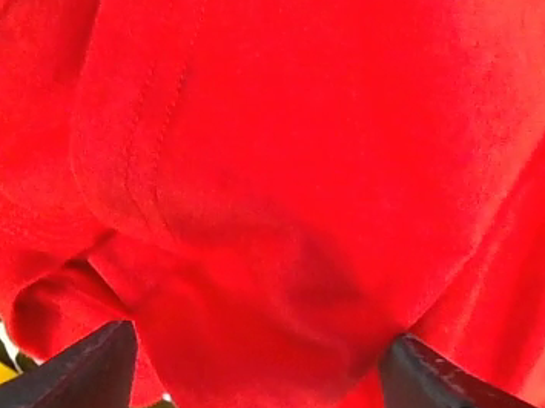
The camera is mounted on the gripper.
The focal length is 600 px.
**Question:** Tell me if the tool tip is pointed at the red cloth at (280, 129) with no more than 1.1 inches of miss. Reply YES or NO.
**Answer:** NO

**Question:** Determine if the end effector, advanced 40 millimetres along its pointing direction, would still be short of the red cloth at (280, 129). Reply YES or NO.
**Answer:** NO

